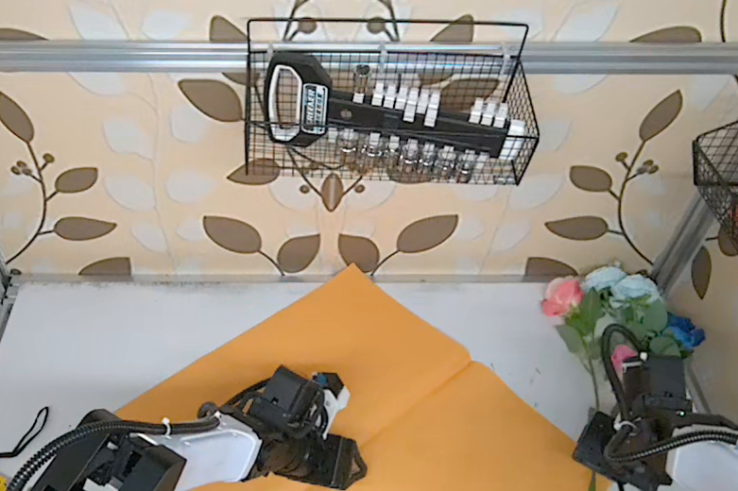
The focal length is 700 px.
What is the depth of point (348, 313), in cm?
118.4
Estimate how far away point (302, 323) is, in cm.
117.5
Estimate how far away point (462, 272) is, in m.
1.260
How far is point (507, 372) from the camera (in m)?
1.099
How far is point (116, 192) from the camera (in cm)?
113.0
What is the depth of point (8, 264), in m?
1.258
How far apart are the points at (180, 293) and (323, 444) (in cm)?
46.6
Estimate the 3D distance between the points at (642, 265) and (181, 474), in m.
1.025
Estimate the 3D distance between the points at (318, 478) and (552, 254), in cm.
63.9
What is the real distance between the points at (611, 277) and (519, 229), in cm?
16.9
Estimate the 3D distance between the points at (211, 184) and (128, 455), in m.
0.646
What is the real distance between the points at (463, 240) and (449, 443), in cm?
37.8
